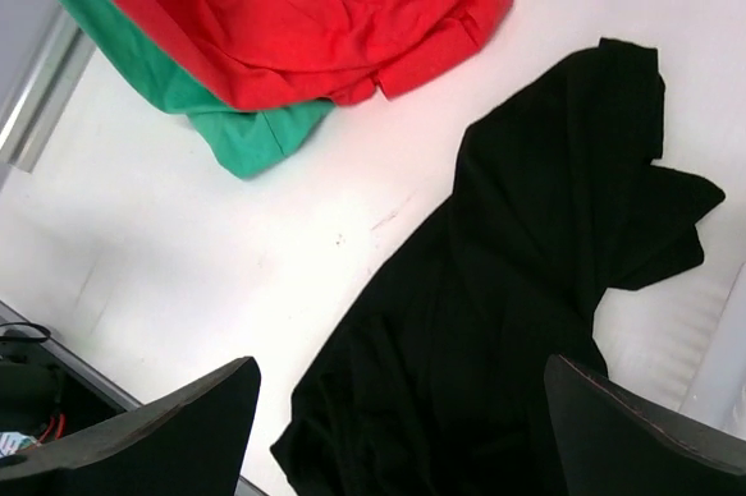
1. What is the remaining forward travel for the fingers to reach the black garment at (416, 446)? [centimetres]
5.1
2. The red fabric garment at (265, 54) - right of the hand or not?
No
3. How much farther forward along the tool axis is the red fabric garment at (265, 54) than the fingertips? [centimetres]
33.0
